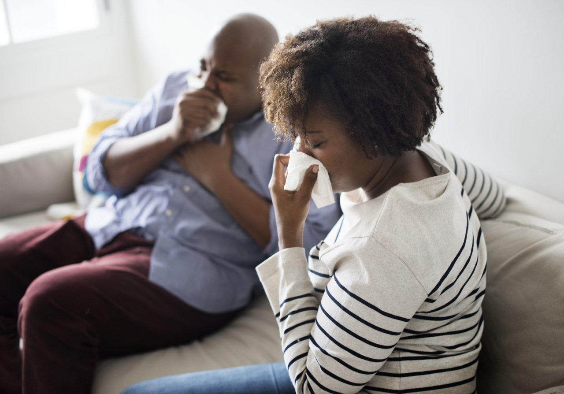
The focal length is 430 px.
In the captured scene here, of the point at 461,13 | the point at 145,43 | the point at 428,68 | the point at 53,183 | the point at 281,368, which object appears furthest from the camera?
the point at 145,43

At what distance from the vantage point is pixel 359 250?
0.68 meters

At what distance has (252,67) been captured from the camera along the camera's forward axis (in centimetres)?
128

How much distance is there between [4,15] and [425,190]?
2.70 metres

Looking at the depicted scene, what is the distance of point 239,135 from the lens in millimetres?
1419

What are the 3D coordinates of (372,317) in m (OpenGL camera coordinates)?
(0.14, -0.19, -0.67)

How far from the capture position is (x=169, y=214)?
4.45 feet

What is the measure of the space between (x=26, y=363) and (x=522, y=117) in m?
1.33

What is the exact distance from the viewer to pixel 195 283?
125cm

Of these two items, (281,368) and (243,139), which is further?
(243,139)

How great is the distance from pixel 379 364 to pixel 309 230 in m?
0.55

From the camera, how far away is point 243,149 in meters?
1.38

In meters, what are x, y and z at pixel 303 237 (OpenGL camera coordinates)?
(0.06, -0.11, -1.21)

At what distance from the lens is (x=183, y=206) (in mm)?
1357

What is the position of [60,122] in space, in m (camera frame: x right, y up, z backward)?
(-1.45, 0.49, -2.79)

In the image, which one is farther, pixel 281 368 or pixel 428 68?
pixel 281 368

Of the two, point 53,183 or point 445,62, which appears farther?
point 53,183

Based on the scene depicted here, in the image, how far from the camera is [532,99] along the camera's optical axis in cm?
101

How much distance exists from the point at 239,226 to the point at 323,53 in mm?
759

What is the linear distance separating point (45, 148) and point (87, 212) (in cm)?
49

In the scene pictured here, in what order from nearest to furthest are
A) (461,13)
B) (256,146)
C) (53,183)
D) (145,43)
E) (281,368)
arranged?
(281,368)
(461,13)
(256,146)
(53,183)
(145,43)

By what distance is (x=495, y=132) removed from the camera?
1.12 metres

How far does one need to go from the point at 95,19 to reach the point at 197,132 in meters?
1.94
